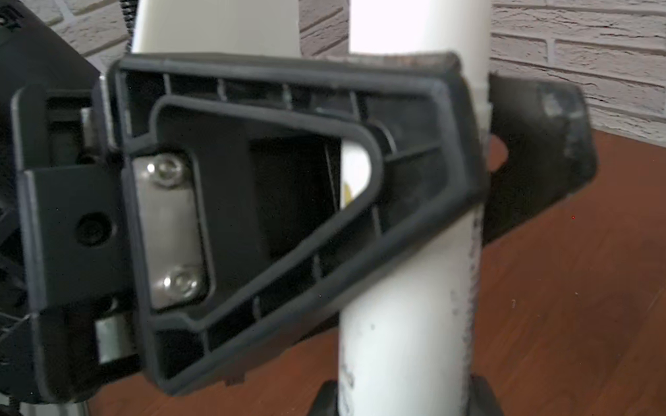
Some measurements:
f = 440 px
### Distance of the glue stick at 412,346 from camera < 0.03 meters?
No

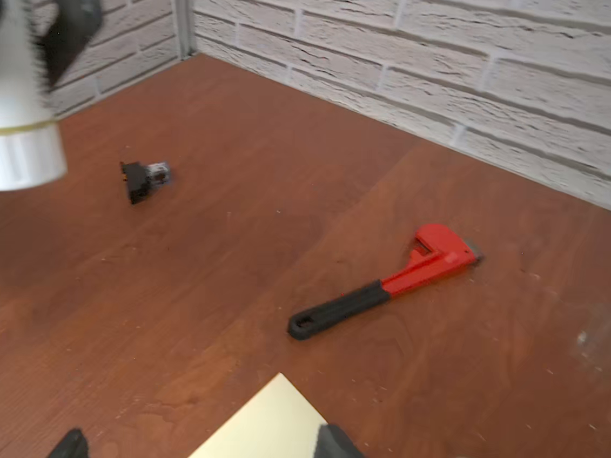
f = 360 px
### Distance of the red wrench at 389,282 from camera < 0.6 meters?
Yes

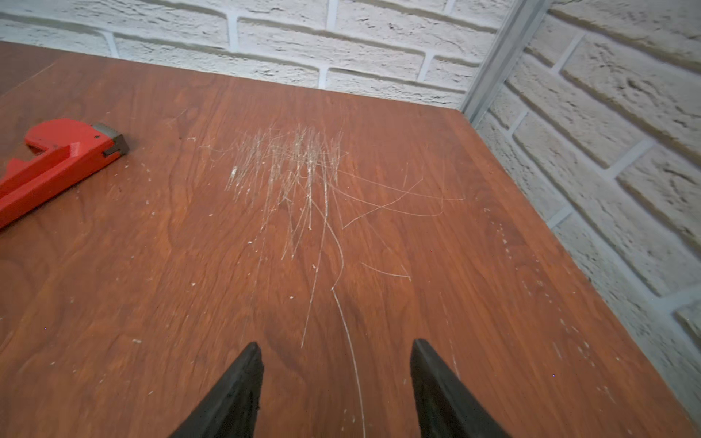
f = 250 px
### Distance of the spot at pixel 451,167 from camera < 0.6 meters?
Yes

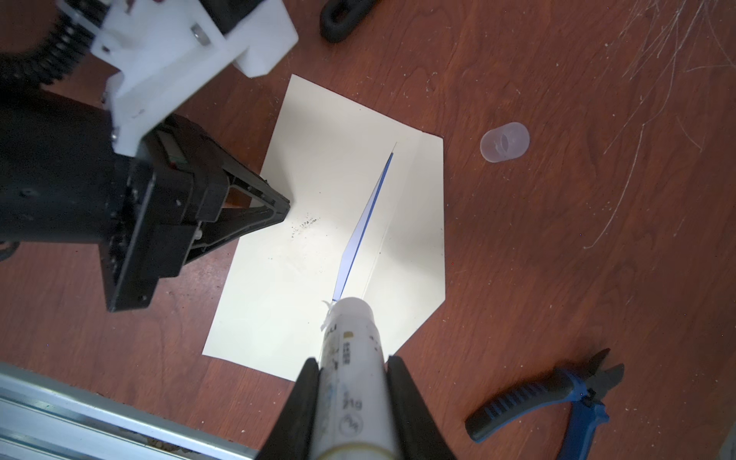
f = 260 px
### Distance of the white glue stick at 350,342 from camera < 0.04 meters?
No

